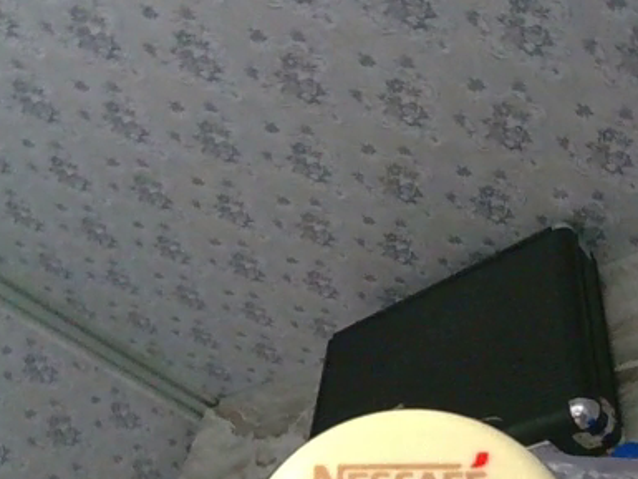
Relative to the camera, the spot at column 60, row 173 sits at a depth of 71.3 centimeters.
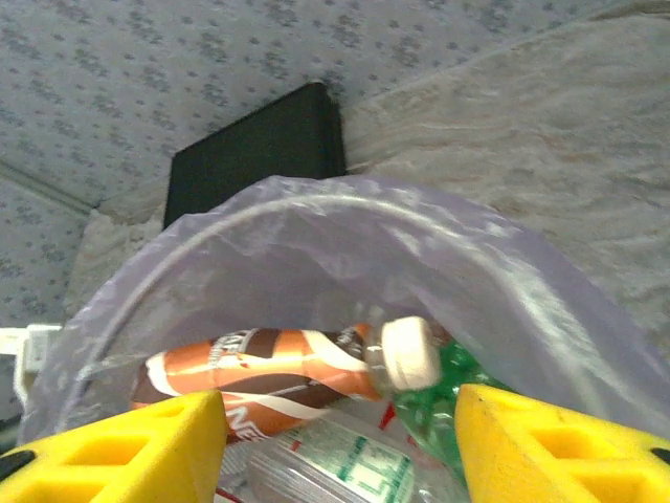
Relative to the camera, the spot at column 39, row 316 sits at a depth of 81.1 centimeters.
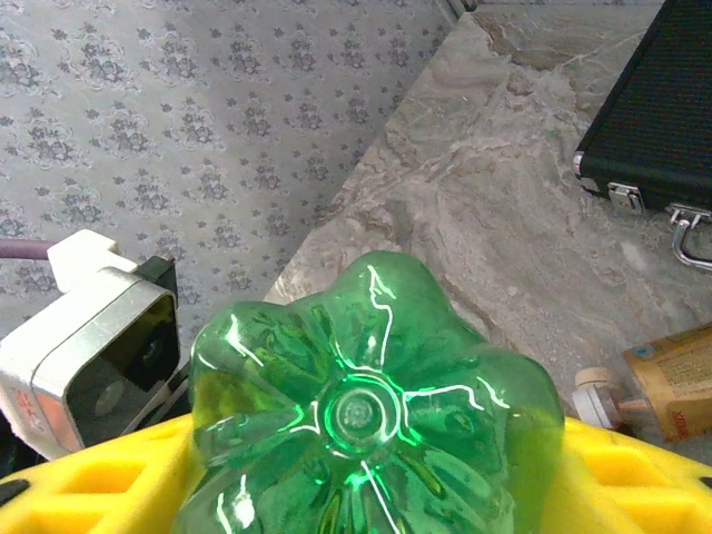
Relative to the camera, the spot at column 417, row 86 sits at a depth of 69.1 centimeters.
